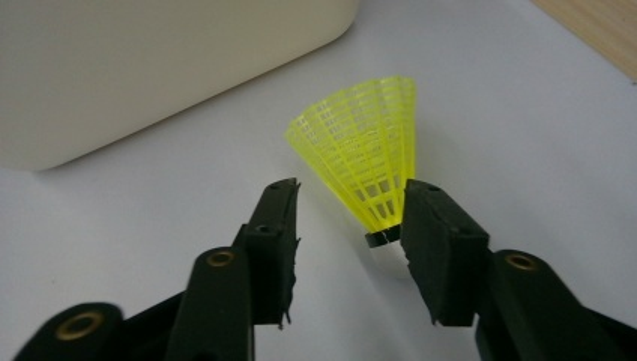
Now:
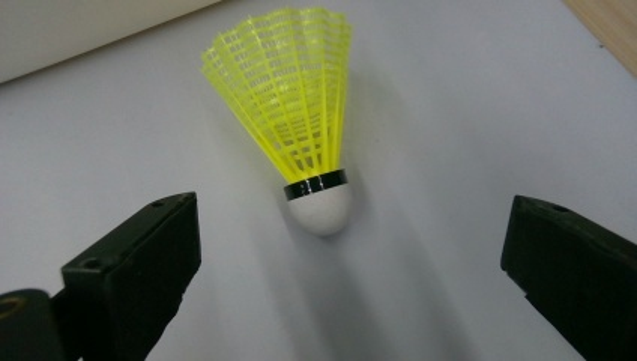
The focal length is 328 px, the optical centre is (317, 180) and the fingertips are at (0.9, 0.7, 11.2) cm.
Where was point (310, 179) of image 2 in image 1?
[391, 228]
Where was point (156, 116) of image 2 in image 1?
[230, 174]
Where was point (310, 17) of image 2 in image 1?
[388, 84]
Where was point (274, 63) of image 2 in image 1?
[361, 126]
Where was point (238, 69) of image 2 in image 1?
[327, 133]
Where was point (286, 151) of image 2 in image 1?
[370, 202]
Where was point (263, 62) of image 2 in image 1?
[351, 126]
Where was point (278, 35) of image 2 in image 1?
[364, 102]
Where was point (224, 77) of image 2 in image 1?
[312, 140]
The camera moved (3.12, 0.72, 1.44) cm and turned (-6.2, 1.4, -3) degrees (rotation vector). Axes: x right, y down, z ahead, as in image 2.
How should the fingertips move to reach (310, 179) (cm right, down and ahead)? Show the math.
Same point in image 1: (391, 228)
Lens distortion: small
With the camera's turn undone = (391, 228) rotated by (6.2, -1.4, 3) degrees = (380, 196)
Disparity in x = 380 - 310 = 70 px
Pixels from centre = 380 - 317 = 63 px
Depth = (focal length × move right - pixels from centre × move ahead) / disparity = (328 × 3.12 - 63 × 1.44) / 70 = (1023.36 - 90.72) / 70 = 932.64 / 70 = 13.3 cm
Right of the camera = (x - centre x) × depth / focal length = (310 - 317) × 13.3 / 328 = -0.3 cm
Down from the camera = (y - centre y) × depth / focal length = (179 - 180) × 13.3 / 328 = 0.0 cm
Offset = (right, down, depth) - fingertips = (-0.3, 0.0, 13.3) - (0.9, 0.7, 11.2) = (-1.2, -0.7, 2.1) cm
If I closed now, would that point be between the fingertips? no
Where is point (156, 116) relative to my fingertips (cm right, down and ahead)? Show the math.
Same point in image 1: (230, 174)
Lens distortion: small
With the camera's turn undone = (230, 174) rotated by (6.2, -1.4, 3) degrees = (222, 133)
Disparity in x = 222 - 156 = 66 px
Pixels from centre = 222 - 317 = -95 px
Depth = (focal length × move right - pixels from centre × move ahead) / disparity = (328 × 3.12 - (-95) × 1.44) / 66 = (1023.36 - (-136.8)) / 66 = 1160.16 / 66 = 17.6 cm
Right of the camera = (x - centre x) × depth / focal length = (156 - 317) × 17.6 / 328 = -8.6 cm
Down from the camera = (y - centre y) × depth / focal length = (116 - 180) × 17.6 / 328 = -3.4 cm
Offset = (right, down, depth) - fingertips = (-8.6, -3.4, 17.6) - (0.9, 0.7, 11.2) = (-9.5, -4.1, 6.4) cm
If I closed now, would that point be between the fingertips? no
